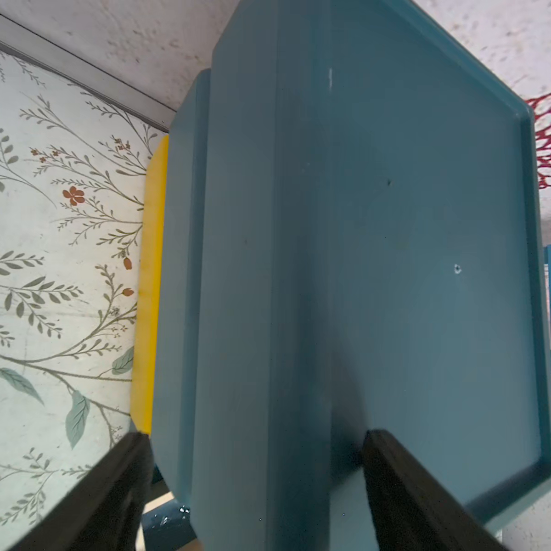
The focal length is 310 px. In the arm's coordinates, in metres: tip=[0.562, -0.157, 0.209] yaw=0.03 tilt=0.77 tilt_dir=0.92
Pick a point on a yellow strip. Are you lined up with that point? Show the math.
Yellow strip: pixel (149, 311)
Going straight down, the gripper lands at: (264, 446)
Error right in the picture: about -0.007 m
Error up in the picture: about 0.038 m
Picture right, in the arm's axes = (cos(yaw), sin(yaw)) = (cos(0.03), sin(0.03)) = (1.000, 0.030)
Picture up, in the arm's axes = (-sin(yaw), cos(yaw)) = (-0.030, 1.000)
Move = error right * picture right + error up * picture up = -0.007 * (1.000, 0.030) + 0.038 * (-0.030, 1.000) = (-0.008, 0.038) m
New position = tip + move = (0.562, -0.157) + (-0.008, 0.038) = (0.554, -0.119) m
Length of the move = sqrt((-0.008)^2 + 0.038^2) = 0.039 m
Lined up (within 0.02 m)? 0.039 >= 0.02, so no
